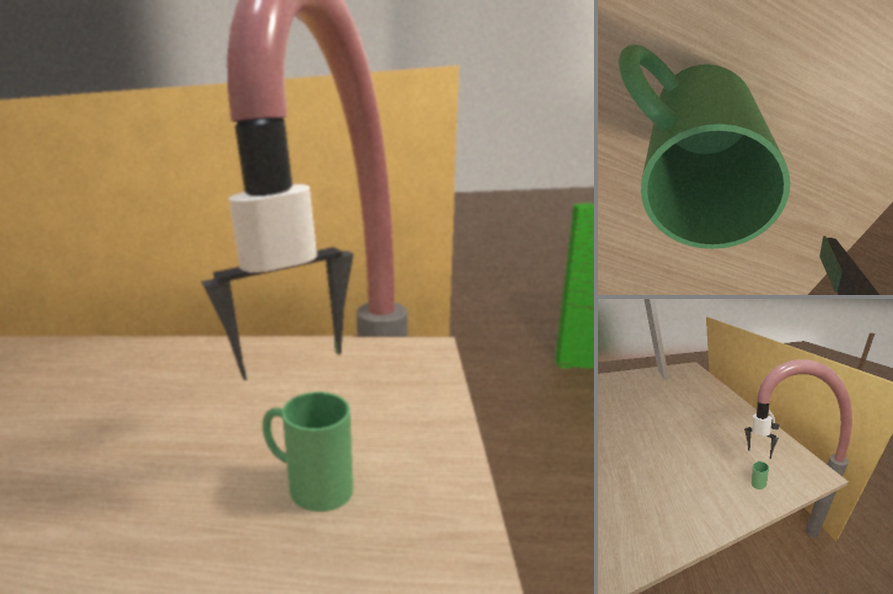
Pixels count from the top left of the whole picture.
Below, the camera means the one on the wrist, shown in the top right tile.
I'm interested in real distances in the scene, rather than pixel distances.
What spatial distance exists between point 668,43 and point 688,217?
11.2cm

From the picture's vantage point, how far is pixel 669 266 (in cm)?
31.2

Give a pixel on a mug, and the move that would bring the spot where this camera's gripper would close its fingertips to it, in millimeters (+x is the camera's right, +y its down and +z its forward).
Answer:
(708,166), offset (-3, -19, 132)

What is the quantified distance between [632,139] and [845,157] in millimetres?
164

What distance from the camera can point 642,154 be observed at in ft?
0.840

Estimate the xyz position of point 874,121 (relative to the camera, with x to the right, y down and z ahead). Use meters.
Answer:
(0.095, -0.019, 0.272)

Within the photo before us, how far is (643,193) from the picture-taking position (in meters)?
0.156

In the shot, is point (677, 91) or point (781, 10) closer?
point (677, 91)

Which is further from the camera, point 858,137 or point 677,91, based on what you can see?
point 858,137

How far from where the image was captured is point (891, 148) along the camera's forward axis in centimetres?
28.6

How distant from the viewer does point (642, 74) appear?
153 mm

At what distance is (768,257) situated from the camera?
323 millimetres

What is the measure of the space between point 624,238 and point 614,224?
0.016 metres

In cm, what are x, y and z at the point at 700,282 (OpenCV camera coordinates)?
(-4.2, 12.7, 32.6)

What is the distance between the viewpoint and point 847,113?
0.872 feet

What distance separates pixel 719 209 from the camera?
201 mm

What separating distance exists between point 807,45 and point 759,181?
10.0 centimetres
